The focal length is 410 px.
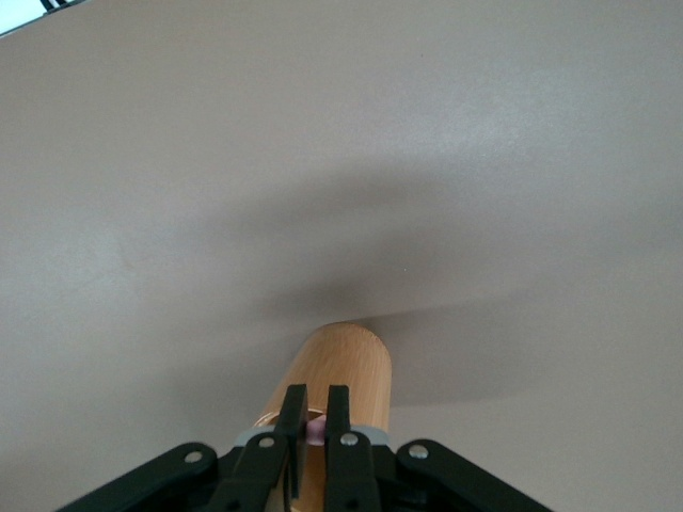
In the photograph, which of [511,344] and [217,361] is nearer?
[511,344]

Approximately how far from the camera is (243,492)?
8.9 centimetres

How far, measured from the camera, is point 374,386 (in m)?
0.269

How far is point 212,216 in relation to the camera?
349mm

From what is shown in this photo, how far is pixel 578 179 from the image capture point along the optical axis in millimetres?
300

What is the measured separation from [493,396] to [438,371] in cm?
5.0

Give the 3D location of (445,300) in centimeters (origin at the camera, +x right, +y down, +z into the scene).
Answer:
(8.2, 3.4, 33.3)

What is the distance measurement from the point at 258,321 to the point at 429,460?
0.901 ft

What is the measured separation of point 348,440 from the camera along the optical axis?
0.384ft

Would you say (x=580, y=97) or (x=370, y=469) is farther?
(x=580, y=97)

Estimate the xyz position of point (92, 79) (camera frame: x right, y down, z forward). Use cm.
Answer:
(-21.0, -14.8, 34.0)

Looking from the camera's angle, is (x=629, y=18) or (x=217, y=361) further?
(x=217, y=361)

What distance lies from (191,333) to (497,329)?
26.7cm

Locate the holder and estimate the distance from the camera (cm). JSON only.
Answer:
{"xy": [347, 368], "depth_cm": 27.0}

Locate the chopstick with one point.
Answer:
(317,430)

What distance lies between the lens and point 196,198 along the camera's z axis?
0.348 metres

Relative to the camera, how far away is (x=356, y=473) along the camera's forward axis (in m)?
0.099

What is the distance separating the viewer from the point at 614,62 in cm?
28.1

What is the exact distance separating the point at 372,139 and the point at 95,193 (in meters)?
0.248
